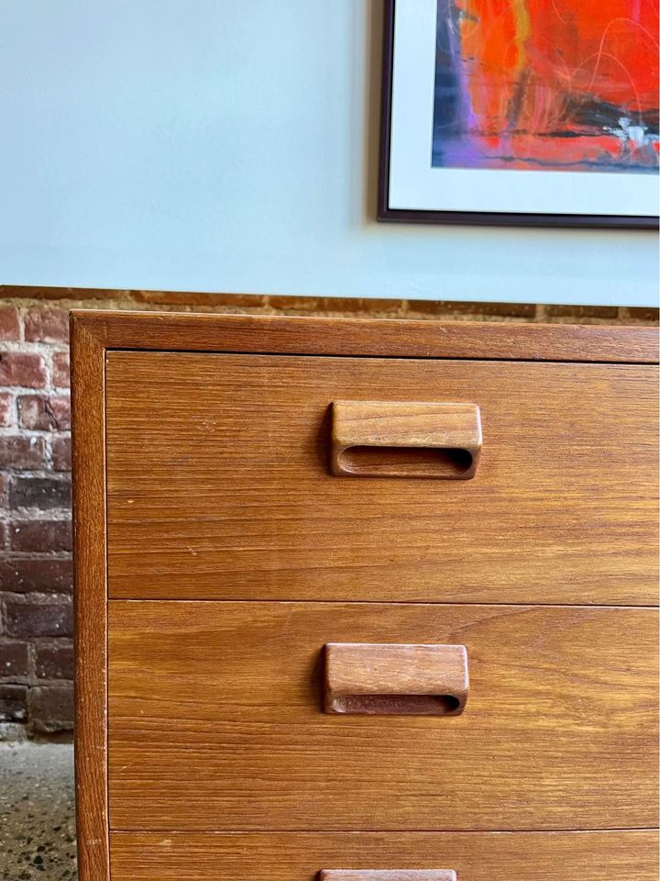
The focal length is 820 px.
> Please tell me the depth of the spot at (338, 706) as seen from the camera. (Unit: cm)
59.9 cm.
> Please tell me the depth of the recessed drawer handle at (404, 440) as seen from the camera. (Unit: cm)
57.7 cm.
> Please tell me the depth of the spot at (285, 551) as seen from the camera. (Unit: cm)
58.9 cm.
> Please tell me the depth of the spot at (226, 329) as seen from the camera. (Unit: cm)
57.1 cm.
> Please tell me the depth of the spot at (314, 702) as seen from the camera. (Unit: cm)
59.7 cm.
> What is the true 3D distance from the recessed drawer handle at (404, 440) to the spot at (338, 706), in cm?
That's roughly 20.1 cm.
